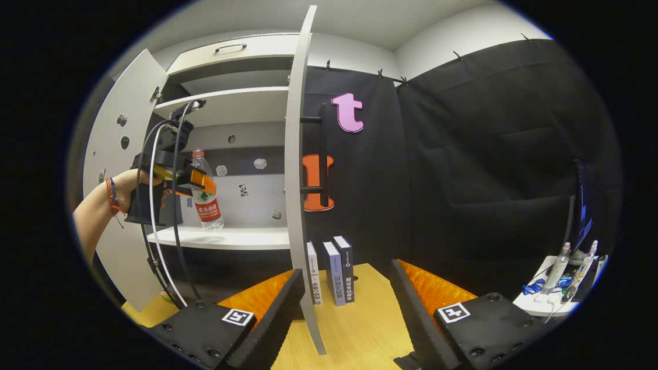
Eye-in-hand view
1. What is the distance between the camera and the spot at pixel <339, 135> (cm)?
99.9cm.
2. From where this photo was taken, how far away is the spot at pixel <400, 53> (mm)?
1635mm.
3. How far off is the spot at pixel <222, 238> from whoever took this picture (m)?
0.454m.
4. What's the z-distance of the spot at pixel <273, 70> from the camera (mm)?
542mm.
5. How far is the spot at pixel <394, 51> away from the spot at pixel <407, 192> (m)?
2.111m.
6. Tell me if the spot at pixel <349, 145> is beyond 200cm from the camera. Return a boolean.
False
